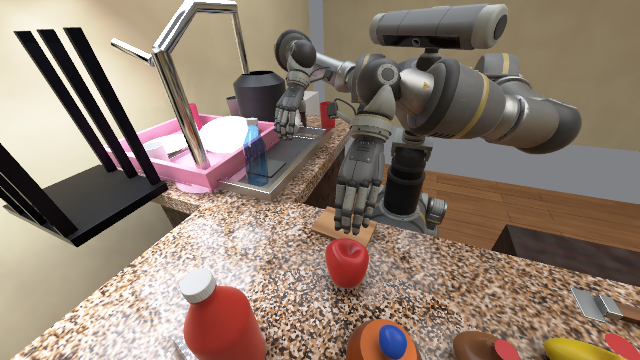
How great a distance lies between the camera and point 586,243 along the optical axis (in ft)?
2.319

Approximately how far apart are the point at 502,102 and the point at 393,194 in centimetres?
73.7

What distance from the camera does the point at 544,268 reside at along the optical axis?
1.612ft

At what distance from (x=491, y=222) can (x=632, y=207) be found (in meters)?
1.240

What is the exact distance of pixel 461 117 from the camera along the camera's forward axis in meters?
0.324

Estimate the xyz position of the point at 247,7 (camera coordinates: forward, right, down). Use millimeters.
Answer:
(1689, -537, -1278)

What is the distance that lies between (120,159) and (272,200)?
0.537 meters

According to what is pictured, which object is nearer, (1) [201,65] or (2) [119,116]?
(2) [119,116]

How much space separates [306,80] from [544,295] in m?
0.698

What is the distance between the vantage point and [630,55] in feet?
7.512

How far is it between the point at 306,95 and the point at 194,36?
99.0 cm

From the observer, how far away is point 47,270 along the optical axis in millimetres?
956

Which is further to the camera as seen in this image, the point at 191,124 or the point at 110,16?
the point at 110,16

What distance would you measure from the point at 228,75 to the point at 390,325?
5.904 ft

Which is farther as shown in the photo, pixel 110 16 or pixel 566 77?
pixel 566 77

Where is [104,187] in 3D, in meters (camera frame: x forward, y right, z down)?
(0.764, -0.722, 0.025)

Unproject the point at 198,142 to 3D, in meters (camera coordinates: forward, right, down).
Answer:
(0.702, -0.374, -0.115)

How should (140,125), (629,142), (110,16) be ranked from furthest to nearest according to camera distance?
(629,142), (140,125), (110,16)

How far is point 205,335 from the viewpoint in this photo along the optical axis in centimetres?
26.7

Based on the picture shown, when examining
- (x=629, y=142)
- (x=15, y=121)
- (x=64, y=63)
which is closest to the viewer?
(x=64, y=63)

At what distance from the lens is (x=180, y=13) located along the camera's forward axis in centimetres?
59.1

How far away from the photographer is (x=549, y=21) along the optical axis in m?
2.376

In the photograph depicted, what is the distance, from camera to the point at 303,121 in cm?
66.6
